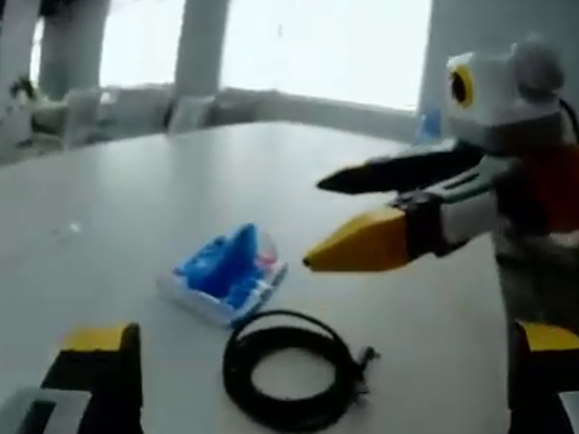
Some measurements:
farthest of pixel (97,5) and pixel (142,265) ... pixel (97,5)
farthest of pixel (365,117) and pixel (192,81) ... pixel (192,81)
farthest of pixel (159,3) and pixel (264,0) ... pixel (159,3)
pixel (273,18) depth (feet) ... 7.5
